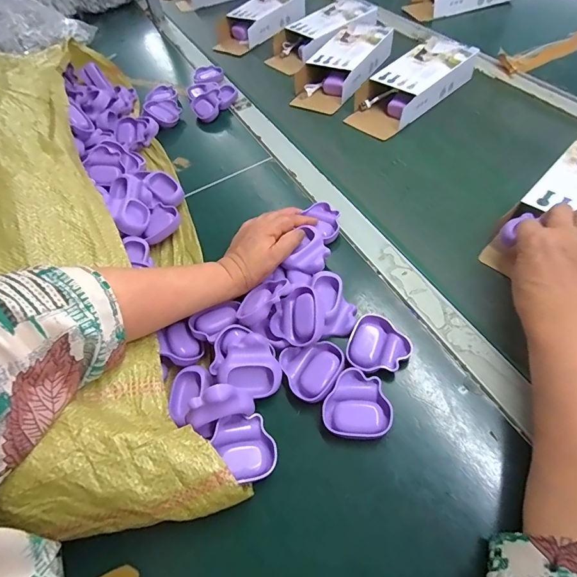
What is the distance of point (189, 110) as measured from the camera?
2.364ft

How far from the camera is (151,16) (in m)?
0.985

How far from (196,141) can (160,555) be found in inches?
23.28

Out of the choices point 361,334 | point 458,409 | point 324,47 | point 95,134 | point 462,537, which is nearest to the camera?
point 462,537

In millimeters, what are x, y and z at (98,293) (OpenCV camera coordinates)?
(-162, 4, 325)

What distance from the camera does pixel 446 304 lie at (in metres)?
0.412

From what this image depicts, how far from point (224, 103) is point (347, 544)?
2.230 ft

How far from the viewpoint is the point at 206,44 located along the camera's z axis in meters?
0.880

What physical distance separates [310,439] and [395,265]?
222mm

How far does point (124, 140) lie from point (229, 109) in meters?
0.198

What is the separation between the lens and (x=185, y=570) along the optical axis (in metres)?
0.315

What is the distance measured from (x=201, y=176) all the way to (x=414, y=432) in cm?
47.7

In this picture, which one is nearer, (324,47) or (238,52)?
(324,47)

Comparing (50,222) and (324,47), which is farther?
(324,47)

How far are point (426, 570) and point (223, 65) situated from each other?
94.5 cm

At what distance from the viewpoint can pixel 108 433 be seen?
0.989 ft

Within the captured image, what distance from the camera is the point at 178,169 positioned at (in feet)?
2.019

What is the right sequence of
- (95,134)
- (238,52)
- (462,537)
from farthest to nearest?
(238,52)
(95,134)
(462,537)

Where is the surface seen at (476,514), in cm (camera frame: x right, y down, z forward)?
(15.4, 18.5, 30.9)

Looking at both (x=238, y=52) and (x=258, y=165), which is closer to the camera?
(x=258, y=165)

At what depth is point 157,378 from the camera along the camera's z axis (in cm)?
37.0

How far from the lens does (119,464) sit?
0.296 m

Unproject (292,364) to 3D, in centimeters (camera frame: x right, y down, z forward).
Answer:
(0.5, 8.0, 39.8)
